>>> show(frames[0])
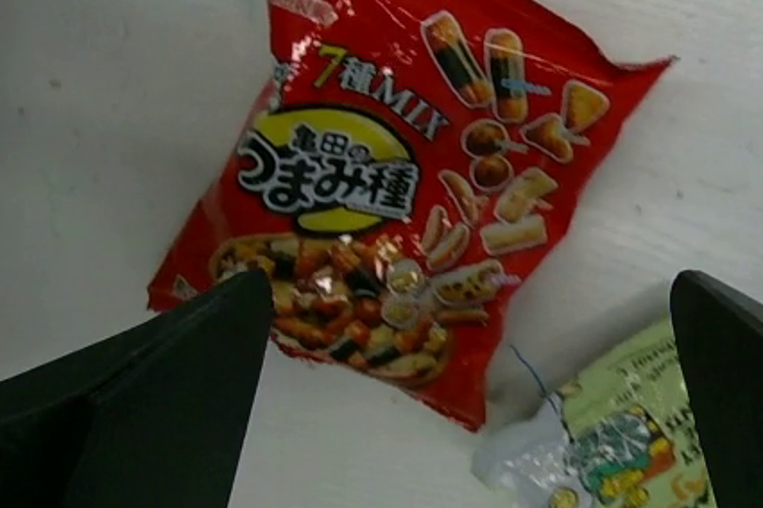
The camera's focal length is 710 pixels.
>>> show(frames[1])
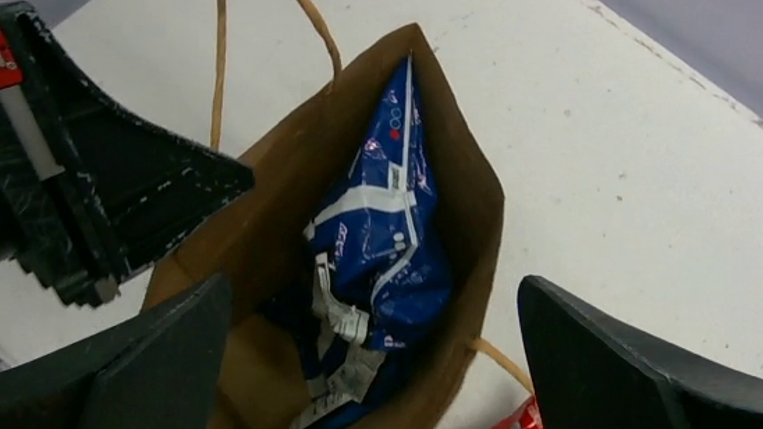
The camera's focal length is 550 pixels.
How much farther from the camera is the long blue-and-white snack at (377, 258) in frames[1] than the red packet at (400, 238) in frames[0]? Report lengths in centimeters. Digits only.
8.7
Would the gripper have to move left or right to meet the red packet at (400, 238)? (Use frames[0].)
left
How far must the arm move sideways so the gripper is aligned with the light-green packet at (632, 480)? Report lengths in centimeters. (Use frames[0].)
right: 5.3
